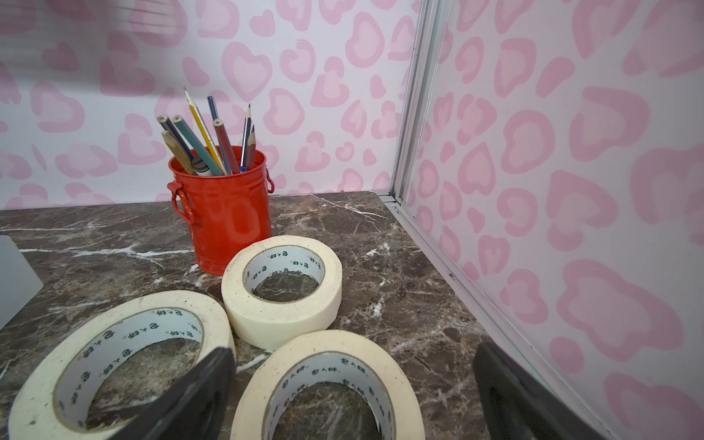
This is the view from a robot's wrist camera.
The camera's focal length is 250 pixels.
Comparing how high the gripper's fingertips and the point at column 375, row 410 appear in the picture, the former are higher.
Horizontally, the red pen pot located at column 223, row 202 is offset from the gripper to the left.
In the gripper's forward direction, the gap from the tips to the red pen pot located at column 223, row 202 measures 16 cm.
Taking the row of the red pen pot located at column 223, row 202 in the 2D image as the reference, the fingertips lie below it.
